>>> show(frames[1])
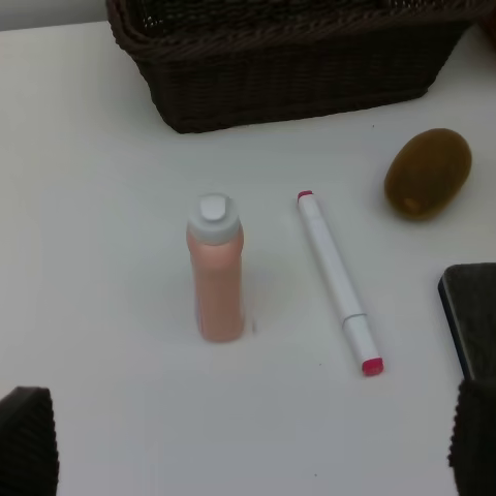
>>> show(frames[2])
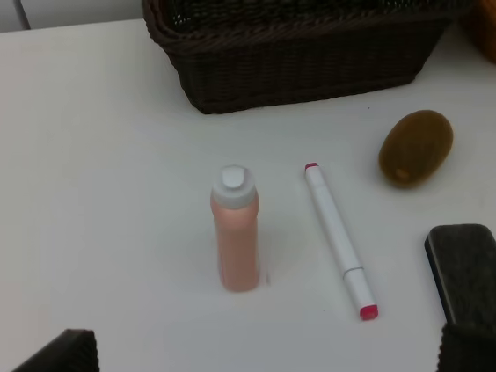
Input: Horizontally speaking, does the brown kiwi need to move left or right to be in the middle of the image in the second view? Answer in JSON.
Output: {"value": "left"}
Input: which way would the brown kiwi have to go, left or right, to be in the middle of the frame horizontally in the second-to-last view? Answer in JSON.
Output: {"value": "left"}
